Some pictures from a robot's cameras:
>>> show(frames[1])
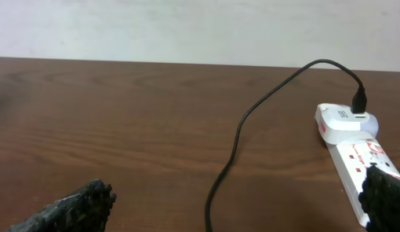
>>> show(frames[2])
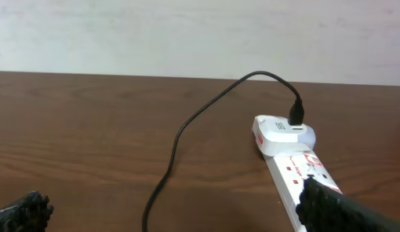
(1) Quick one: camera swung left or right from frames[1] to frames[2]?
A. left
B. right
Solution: B. right
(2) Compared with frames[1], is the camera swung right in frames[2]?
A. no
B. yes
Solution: B. yes
